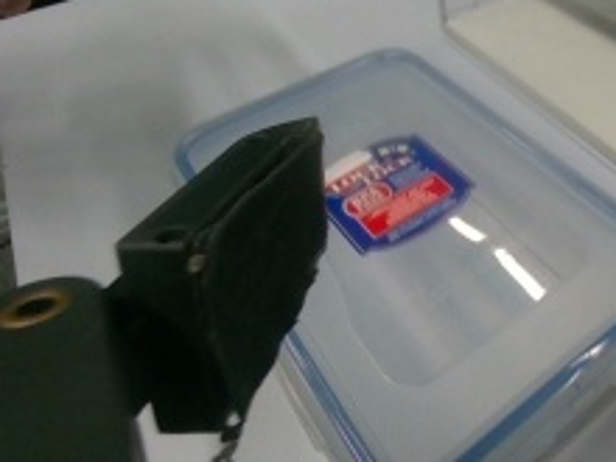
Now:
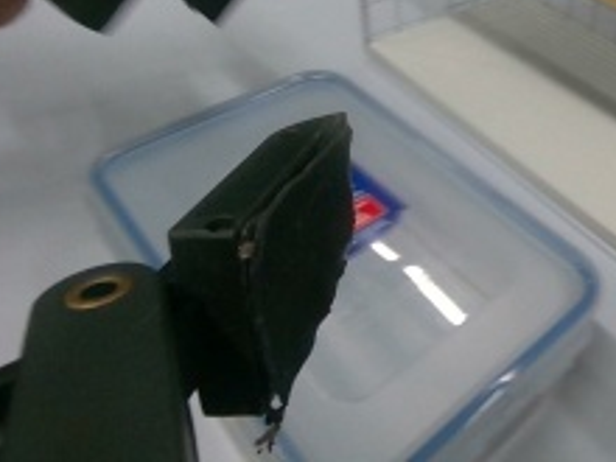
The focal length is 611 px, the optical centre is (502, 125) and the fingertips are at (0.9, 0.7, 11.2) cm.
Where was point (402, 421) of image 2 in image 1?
[467, 406]
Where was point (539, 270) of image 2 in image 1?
[615, 251]
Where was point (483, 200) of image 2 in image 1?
[556, 176]
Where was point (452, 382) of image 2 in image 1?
[523, 365]
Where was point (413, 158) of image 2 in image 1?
[483, 135]
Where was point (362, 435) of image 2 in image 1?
[425, 421]
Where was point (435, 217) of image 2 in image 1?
[506, 194]
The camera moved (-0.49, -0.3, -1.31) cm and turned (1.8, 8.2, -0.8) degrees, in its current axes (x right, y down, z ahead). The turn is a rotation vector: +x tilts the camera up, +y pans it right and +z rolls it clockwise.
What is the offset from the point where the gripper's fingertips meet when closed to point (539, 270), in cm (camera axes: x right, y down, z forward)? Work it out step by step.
In image 1: (615, 251)
Lens distortion: small, but the parallax is too slight for a reliable depth
Estimated depth ≈ 22.6 cm
Right of the camera = (x - centre x) * depth / focal length = (539 - 502) * 22.6 / 611 = 1.4 cm
Down from the camera = (y - centre y) * depth / focal length = (270 - 125) * 22.6 / 611 = 5.4 cm
Offset = (right, down, depth) - fingertips = (1.4, 5.4, 22.6) - (0.9, 0.7, 11.2) = (0.5, 4.7, 11.4) cm
If I closed now, would that point be between the fingertips? no
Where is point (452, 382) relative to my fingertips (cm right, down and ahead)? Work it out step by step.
In image 1: (523, 365)
Lens distortion: small, but the parallax is too slight for a reliable depth
Estimated depth ≈ 18.7 cm
Right of the camera = (x - centre x) * depth / focal length = (452 - 502) * 18.7 / 611 = -1.5 cm
Down from the camera = (y - centre y) * depth / focal length = (382 - 125) * 18.7 / 611 = 7.9 cm
Offset = (right, down, depth) - fingertips = (-1.5, 7.9, 18.7) - (0.9, 0.7, 11.2) = (-2.4, 7.2, 7.5) cm
If I closed now, would that point be between the fingertips? no
